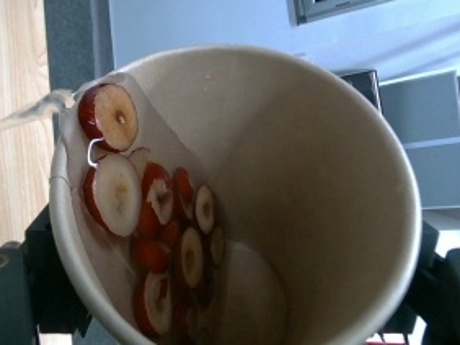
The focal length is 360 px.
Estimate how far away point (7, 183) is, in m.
0.407
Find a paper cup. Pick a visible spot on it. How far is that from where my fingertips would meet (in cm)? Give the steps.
Where the fingertips would meet: pixel (211, 189), depth: about 11.2 cm
Paper cup: pixel (247, 210), depth: about 13.7 cm
Forward = object depth - fingertip depth = 13.7 - 11.2 = 2.5 cm
Right of the fingertips: about 1.6 cm
Down from the fingertips: about 1.0 cm
Straight-line distance = sqrt(forward^2 + right^2 + down^2) = sqrt(2.5^2 + 1.6^2 + 1.0^2) = 3.1 cm
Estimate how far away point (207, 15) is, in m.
1.487
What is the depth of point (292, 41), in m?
1.350
